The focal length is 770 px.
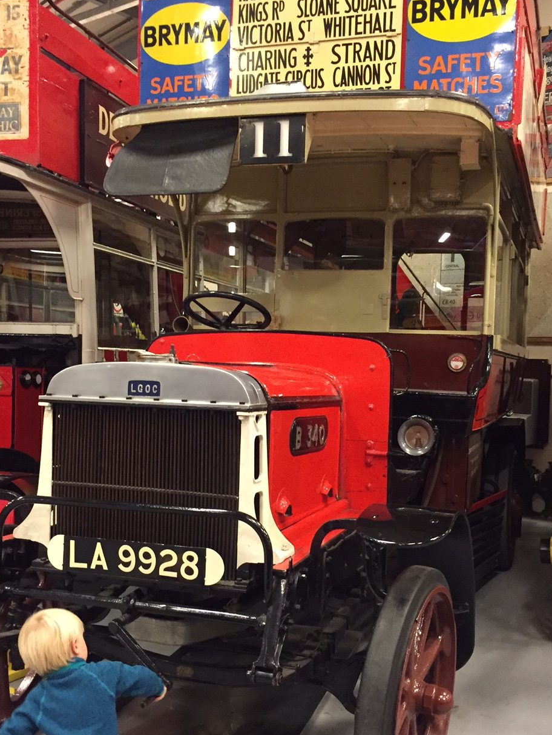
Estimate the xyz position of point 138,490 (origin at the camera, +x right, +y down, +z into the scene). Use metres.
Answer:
(-0.42, 0.38, 2.39)

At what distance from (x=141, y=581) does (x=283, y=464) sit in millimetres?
599

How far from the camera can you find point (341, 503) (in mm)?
3110

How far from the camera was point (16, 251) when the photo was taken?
200 inches

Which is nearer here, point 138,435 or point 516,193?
point 138,435

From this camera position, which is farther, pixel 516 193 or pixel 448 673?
pixel 516 193

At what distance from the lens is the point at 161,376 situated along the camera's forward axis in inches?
92.6

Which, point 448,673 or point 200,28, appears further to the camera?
point 200,28

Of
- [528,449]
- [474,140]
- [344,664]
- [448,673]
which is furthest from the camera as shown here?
[528,449]

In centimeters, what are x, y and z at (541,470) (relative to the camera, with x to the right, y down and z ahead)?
(261, 102, 745)

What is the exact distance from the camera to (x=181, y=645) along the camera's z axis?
2322 mm

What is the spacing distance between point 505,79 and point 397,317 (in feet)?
4.71

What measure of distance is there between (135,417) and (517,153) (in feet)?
9.38

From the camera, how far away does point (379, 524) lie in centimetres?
256

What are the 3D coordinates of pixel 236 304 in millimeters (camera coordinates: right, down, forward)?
(-225, -363, 4536)

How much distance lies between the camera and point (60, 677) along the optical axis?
1.87 m

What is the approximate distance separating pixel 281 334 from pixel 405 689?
1560mm

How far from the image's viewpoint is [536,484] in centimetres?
678

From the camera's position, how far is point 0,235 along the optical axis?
5.06m

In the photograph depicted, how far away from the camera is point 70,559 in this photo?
239 cm

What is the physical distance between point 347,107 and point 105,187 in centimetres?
107

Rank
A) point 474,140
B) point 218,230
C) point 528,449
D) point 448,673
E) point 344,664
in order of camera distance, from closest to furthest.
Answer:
point 344,664 → point 448,673 → point 474,140 → point 218,230 → point 528,449

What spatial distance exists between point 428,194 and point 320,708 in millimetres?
2589
